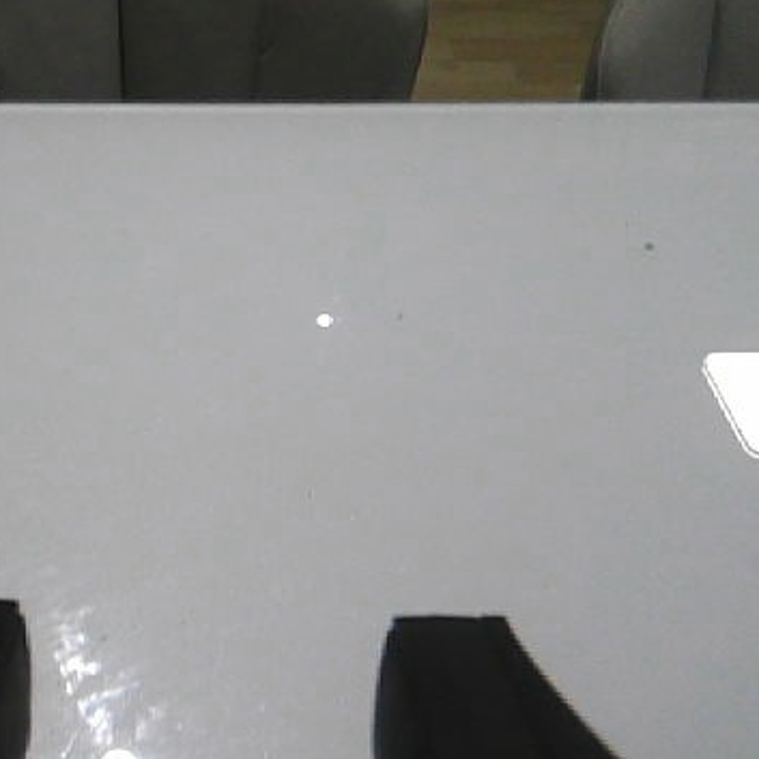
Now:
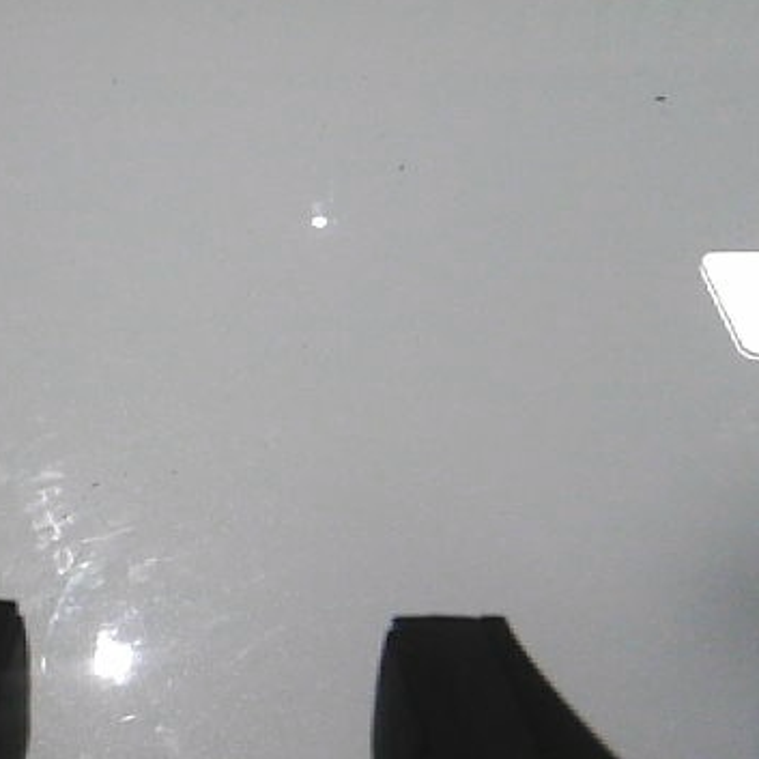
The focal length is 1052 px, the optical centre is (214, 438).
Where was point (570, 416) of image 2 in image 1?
[583, 525]
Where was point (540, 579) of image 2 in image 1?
hidden
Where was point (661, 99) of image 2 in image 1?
[652, 202]
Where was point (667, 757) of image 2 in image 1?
out of view
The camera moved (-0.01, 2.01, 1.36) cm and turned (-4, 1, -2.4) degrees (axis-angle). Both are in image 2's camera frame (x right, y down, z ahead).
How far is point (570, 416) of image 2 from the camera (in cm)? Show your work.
Match in image 1: (583, 525)
Lens distortion: small
Without the rotation = (583, 525) rotated by (4, -1, 2.4) degrees = (559, 466)
Parallax in y = 466 - 416 = 50 px
Pixels from centre = 466 - 438 = 28 px
Depth = (focal length * move down - pixels from centre * move ahead) / parallax = (1052 * 2.01 - 28 * 1.36) / 50 = (2114.52 - 38.08) / 50 = 2076.44 / 50 = 41.5 cm
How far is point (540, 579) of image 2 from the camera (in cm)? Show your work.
Match in image 1: hidden, so can't triangulate
Depth by eye ~ 36.9 cm
